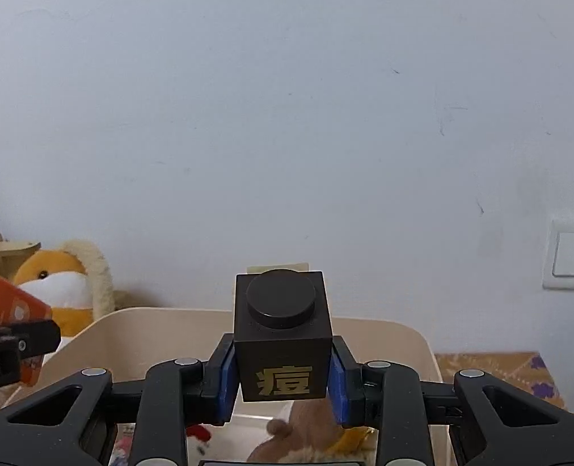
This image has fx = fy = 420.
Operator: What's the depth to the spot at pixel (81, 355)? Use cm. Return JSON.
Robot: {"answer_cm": 33.3}
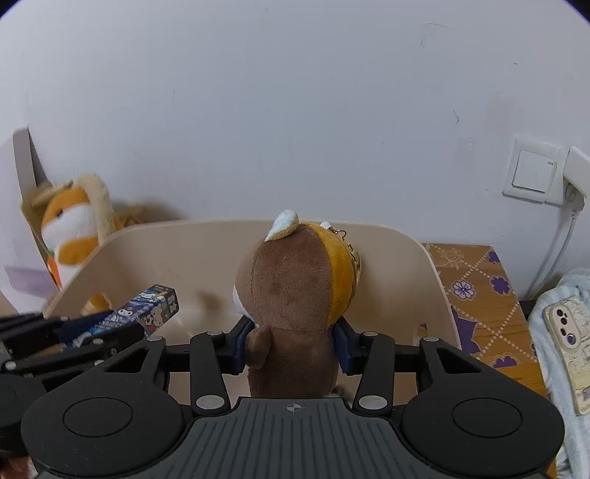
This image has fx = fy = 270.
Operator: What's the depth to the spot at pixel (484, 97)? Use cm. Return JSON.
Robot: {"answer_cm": 22.0}
